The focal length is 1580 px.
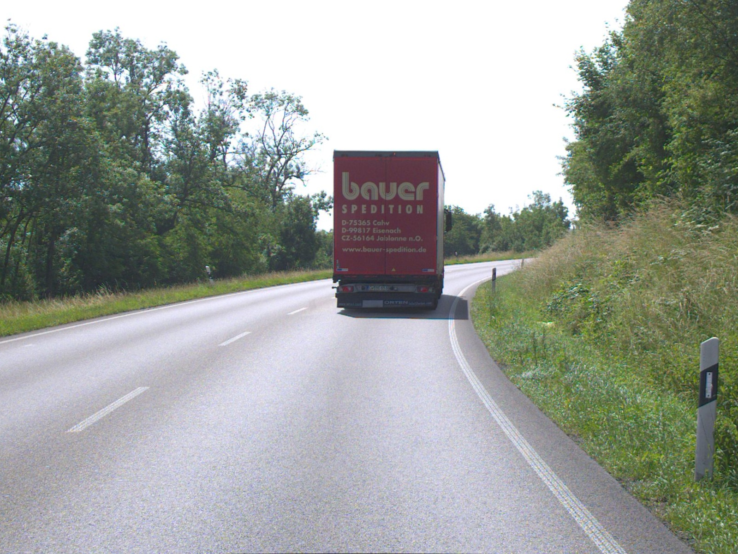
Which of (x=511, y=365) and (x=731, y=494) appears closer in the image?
(x=731, y=494)

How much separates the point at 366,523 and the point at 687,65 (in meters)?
27.0

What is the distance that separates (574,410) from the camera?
49.4 ft

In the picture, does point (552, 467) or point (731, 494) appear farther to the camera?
point (552, 467)

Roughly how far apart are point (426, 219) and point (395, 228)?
77 centimetres

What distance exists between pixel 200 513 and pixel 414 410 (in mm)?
6195

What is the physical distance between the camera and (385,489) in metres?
10.2

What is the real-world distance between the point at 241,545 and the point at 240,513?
102cm

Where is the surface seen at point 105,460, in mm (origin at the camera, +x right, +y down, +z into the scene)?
(-1916, 1323, 11470)

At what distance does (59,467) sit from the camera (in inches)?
437

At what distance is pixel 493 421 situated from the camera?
14.5 meters

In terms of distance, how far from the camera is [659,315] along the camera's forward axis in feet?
73.7

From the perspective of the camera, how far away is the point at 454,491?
10176 millimetres

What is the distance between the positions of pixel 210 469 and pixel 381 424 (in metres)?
3.22

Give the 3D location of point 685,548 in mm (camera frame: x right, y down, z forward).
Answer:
(1672, 1421, 8376)

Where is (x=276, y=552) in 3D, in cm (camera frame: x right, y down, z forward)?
(-48, 143, 827)

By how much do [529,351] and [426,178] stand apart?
14838 millimetres

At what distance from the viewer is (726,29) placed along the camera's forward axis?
93.8ft

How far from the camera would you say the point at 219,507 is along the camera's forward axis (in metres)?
9.40

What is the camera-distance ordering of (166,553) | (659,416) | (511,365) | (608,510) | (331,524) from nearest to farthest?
1. (166,553)
2. (331,524)
3. (608,510)
4. (659,416)
5. (511,365)

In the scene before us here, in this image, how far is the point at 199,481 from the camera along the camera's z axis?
10.5 metres

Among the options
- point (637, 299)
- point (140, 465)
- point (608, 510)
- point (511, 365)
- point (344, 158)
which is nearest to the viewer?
point (608, 510)

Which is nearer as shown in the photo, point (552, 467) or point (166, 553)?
point (166, 553)
